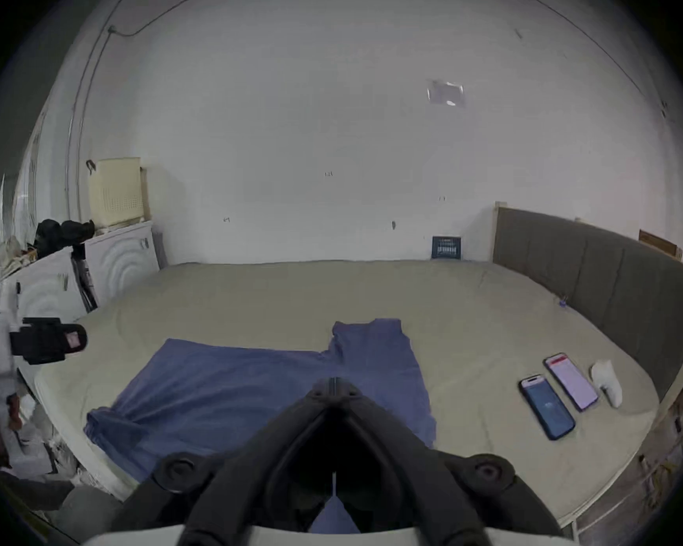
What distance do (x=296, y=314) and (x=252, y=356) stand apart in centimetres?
20.8

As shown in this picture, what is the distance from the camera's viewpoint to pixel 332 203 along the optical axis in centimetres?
115.4

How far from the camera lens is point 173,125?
1.03m

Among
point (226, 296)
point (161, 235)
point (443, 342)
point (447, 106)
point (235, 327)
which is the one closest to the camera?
point (443, 342)

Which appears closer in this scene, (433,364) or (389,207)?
(433,364)

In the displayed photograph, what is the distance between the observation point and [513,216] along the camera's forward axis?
86.0 cm

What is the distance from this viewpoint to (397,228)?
1.17m

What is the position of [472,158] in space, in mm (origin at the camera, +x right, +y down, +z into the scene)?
(728, -640, 1003)

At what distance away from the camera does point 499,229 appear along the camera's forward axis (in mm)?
985

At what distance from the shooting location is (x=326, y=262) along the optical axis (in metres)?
1.18

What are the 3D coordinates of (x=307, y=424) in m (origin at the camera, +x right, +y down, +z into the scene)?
(-0.012, 0.055, 0.068)

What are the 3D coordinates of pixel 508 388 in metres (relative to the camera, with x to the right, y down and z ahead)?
(0.315, 0.211, 0.305)

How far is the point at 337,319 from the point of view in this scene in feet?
1.92

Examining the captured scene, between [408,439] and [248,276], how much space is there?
3.385ft

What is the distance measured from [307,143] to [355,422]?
1.25 m

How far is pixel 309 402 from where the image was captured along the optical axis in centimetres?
8.2

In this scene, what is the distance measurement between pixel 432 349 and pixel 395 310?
19.2cm

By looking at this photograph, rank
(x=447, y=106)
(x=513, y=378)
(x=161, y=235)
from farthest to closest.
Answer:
(x=161, y=235)
(x=447, y=106)
(x=513, y=378)

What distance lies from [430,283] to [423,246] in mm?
432

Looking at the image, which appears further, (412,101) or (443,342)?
(412,101)

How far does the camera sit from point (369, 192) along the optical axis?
3.681 ft

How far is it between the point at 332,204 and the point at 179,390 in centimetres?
105.8

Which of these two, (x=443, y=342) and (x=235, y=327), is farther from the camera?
(x=235, y=327)
